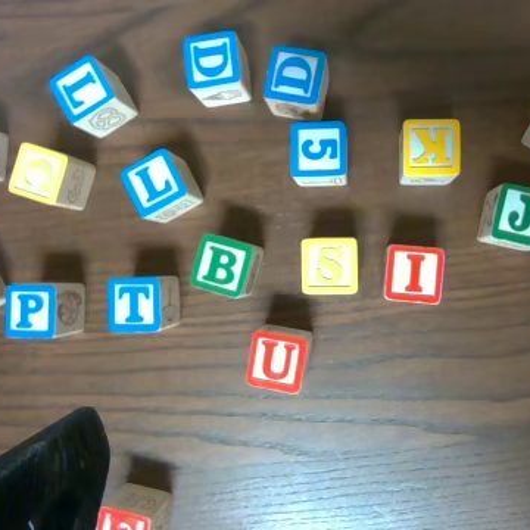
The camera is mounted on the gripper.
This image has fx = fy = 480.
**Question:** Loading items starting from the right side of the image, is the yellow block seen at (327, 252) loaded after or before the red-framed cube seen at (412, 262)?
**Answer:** After

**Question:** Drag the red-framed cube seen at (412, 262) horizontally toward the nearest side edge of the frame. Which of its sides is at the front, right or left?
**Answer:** Right

